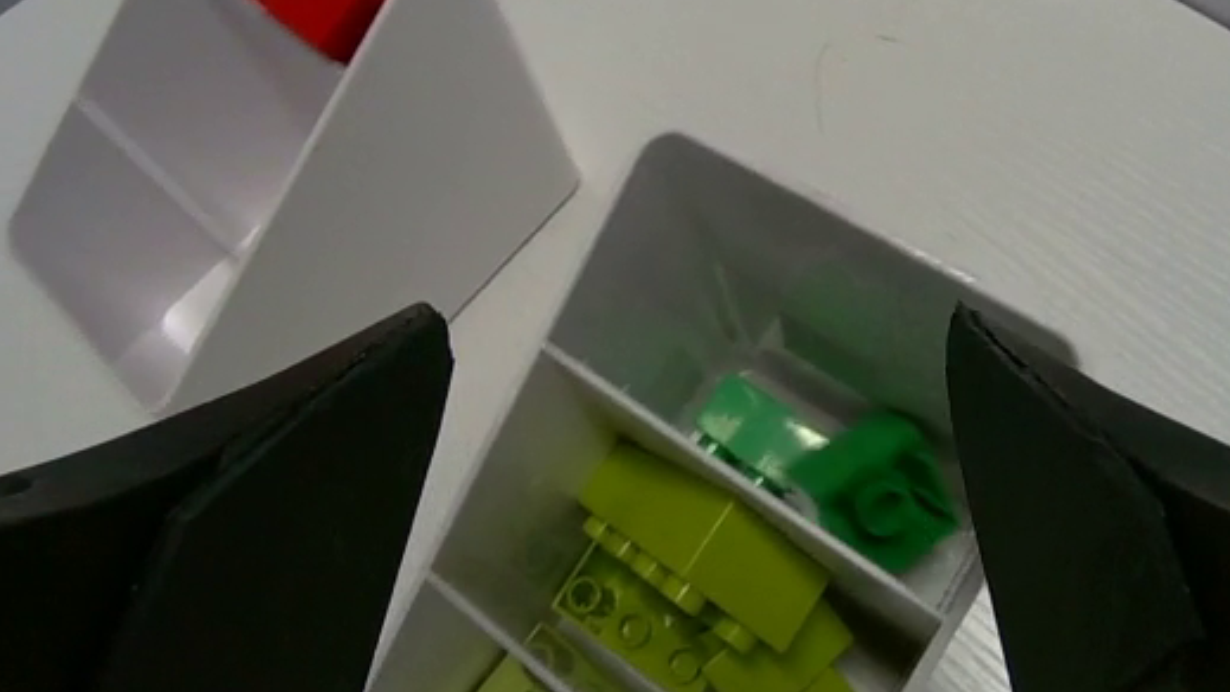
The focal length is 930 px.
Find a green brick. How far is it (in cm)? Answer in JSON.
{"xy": [622, 610], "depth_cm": 24.2}
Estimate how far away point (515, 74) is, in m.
0.280
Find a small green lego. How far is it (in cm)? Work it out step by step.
Pixel: (873, 484)
Endpoints: (842, 434), (922, 555)
Span in the image = √((922 - 842)² + (555 - 434)²) = 145 px
Real span ≈ 3.6 cm
Depth = focal length · real span / span in the image = 930 · 3.6 / 145 = 23.1 cm
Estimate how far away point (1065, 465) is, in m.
0.098
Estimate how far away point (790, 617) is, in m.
0.194
